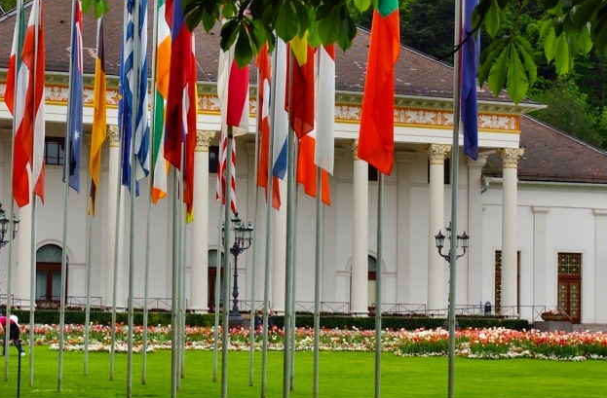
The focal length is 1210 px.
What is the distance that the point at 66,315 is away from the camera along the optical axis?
3545 centimetres

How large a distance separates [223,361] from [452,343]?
275cm

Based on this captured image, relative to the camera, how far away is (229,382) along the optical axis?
19.5 m

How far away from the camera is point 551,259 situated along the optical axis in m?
46.4

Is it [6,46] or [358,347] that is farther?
[6,46]

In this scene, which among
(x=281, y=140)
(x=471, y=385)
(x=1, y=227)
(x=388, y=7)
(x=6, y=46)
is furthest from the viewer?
(x=6, y=46)

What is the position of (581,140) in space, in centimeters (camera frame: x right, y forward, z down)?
(699, 3066, -147)

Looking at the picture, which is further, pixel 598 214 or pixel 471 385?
pixel 598 214

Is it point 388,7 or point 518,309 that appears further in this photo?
point 518,309

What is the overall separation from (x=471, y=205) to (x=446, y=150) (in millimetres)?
3364

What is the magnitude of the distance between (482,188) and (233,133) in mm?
34515

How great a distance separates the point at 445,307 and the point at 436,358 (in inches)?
723

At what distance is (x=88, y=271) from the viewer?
20310 mm

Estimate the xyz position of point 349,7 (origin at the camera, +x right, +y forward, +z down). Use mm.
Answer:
(331, 8820, -1390)

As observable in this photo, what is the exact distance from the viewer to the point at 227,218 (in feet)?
45.7

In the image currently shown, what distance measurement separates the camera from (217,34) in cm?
3966

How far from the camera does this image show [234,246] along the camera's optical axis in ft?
111

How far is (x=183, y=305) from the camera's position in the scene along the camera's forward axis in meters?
16.0

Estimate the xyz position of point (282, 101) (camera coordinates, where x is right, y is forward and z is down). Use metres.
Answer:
(-0.27, 15.26, -1.22)

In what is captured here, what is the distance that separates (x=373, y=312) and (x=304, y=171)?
2939 centimetres

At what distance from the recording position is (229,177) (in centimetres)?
1510

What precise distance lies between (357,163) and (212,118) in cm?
621

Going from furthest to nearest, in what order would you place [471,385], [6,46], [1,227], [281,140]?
[6,46]
[1,227]
[471,385]
[281,140]
